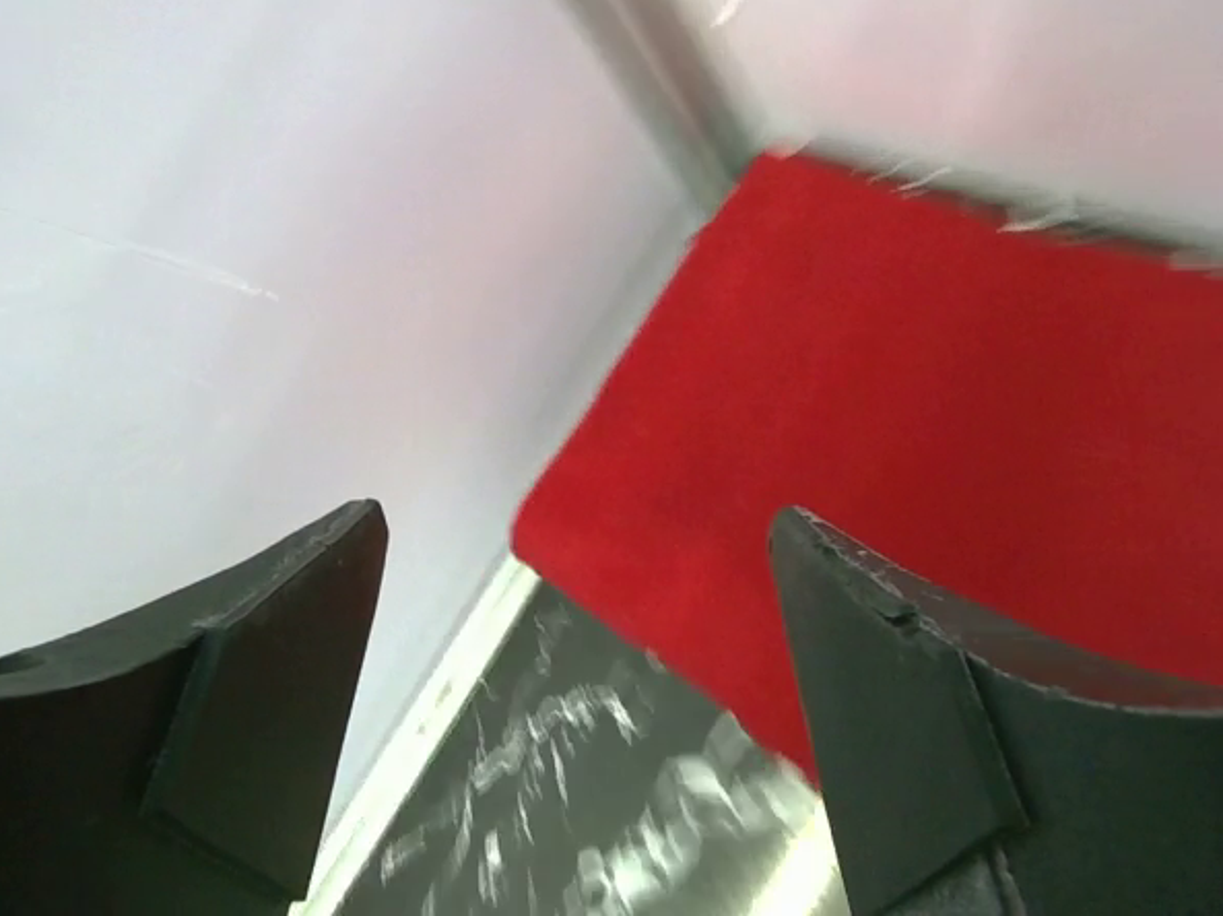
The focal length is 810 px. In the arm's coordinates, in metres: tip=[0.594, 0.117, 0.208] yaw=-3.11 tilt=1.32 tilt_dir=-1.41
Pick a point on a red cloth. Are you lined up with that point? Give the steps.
Red cloth: pixel (1007, 409)
Going straight down, the gripper lands at: (796, 660)
Error right in the picture ≈ 0.085 m
Error up in the picture ≈ 0.083 m
Picture right, in the arm's axes = (cos(yaw), sin(yaw)) = (cos(-3.11), sin(-3.11)) = (-1.000, -0.032)
Picture up, in the arm's axes = (-sin(yaw), cos(yaw)) = (0.032, -1.000)
Move = error right × picture right + error up × picture up = 0.085 × (-1.000, -0.032) + 0.083 × (0.032, -1.000) = (-0.082, -0.086) m
Goal = tip + move = (0.594, 0.117) + (-0.082, -0.086) = (0.512, 0.031) m
Length of the move = √((-0.082)² + (-0.086)²) = 0.119 m
Lined up (within 0.02 m)? 0.119 ≥ 0.02, so no
